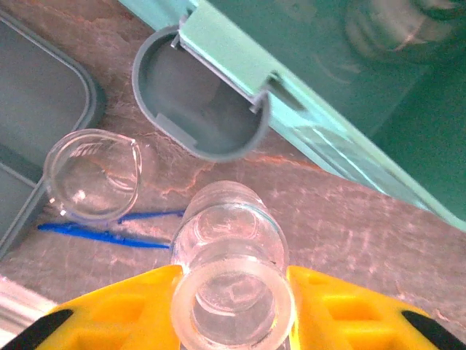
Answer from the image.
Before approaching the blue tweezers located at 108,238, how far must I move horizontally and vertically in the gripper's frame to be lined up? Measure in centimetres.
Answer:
9.3 cm left, 6.1 cm down.
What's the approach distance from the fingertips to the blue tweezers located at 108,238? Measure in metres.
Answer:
0.096 m.
